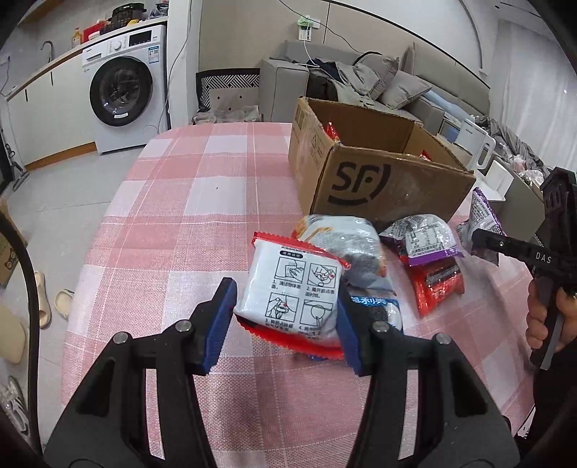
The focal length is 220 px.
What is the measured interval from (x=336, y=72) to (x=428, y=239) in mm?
1923

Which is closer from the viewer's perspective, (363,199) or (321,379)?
(321,379)

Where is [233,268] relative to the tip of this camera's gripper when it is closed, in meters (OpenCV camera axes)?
(-0.057, 0.015, 0.119)

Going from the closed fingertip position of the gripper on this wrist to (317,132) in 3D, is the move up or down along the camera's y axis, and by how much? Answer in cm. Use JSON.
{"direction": "up", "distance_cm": 14.8}

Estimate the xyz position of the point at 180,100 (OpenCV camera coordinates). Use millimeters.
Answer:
(-855, -1057, 1516)

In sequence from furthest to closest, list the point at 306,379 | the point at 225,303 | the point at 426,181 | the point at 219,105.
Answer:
the point at 219,105
the point at 426,181
the point at 306,379
the point at 225,303

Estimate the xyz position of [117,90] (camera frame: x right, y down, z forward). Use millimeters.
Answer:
(-1466, -1205, 1278)

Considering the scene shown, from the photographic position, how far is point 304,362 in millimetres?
182

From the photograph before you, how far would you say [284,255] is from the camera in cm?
11.7

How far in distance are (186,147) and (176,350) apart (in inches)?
19.18

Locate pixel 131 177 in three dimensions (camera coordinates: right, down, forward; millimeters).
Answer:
(-296, -95, 355)

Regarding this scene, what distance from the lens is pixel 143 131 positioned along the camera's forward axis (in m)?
1.544

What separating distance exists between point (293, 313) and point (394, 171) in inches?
8.16

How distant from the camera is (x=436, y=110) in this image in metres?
1.606

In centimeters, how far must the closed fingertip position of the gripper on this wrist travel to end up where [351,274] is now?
11.0

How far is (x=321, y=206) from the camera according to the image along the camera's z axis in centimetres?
26.5

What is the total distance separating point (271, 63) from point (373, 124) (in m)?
1.509

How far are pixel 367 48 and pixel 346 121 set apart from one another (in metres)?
2.504

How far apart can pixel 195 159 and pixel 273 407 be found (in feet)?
1.421

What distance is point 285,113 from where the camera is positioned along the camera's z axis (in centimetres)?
153.3

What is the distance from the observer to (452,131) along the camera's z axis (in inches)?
42.72

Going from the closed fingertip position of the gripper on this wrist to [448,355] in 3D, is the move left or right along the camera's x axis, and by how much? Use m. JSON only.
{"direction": "right", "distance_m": 0.059}

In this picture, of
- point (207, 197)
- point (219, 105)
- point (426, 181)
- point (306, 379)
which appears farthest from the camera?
point (219, 105)

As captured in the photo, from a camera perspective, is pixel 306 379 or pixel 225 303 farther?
pixel 306 379

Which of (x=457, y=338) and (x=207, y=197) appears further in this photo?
(x=207, y=197)

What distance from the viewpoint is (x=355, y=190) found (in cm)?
24.9

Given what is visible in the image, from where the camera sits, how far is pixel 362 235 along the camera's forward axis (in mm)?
219
